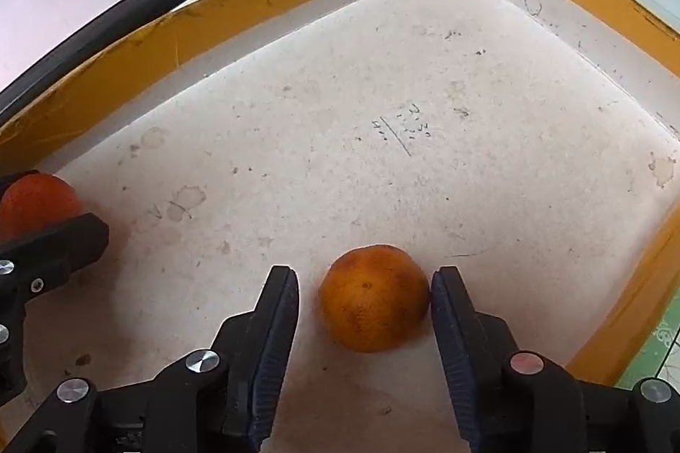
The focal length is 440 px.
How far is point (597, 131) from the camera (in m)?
0.175
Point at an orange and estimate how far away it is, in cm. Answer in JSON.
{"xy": [373, 293], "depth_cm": 10.4}
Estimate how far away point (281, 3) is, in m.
0.193
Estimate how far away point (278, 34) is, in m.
0.204
